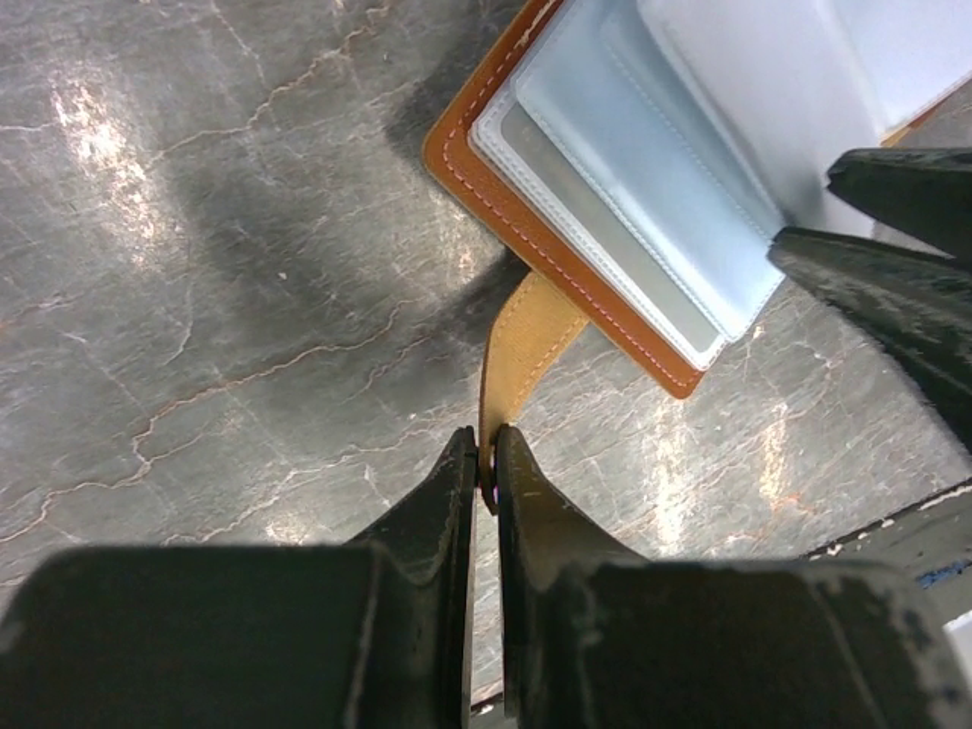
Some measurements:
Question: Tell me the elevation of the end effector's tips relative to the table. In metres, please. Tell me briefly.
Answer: To bring its tips level with the table, the hand must descend 0.017 meters.

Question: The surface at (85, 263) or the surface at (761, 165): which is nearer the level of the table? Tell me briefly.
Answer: Of the surface at (85, 263) and the surface at (761, 165), the surface at (85, 263) is lower.

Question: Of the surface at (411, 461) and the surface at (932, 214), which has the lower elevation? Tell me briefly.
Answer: Of the surface at (411, 461) and the surface at (932, 214), the surface at (411, 461) is lower.

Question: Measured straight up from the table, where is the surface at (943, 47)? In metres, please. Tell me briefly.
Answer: Measured up from the table, the surface at (943, 47) is at 0.016 meters.

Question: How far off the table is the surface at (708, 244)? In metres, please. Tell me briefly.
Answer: Relative to the table, the height of the surface at (708, 244) is 0.022 meters.

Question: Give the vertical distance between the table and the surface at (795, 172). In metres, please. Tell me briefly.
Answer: Measured up from the table, the surface at (795, 172) is at 0.028 meters.

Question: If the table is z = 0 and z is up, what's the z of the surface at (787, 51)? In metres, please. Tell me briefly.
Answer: Relative to the table, the height of the surface at (787, 51) is 0.023 meters.

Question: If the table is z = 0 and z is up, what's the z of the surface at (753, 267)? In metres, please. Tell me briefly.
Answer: Measured up from the table, the surface at (753, 267) is at 0.023 meters.

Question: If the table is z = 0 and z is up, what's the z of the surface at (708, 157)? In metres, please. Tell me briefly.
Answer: The surface at (708, 157) is 0.021 meters above the table.

